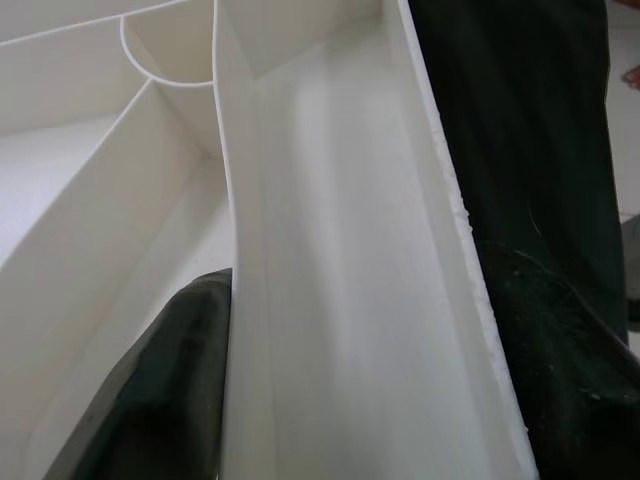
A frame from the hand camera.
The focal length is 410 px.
**Out of pixel (538, 281) and pixel (63, 193), which one is the farther away?**
Pixel (63, 193)

**please estimate depth for pixel (59, 37)
A rough figure will do. Write numbers in words.**
One hundred forty-eight millimetres

**Estimate how far from the lens pixel (479, 313) is. A rough figure will do. Write numbers in words.**
Seventy millimetres

**Need depth of pixel (101, 311) from the camera. A rough figure will do. Write numbers in words.**
One hundred twenty-eight millimetres

**Looking at this photo, what's the depth of pixel (375, 136)? A rough figure will do. Write numbers in words.**
One hundred thirty-seven millimetres

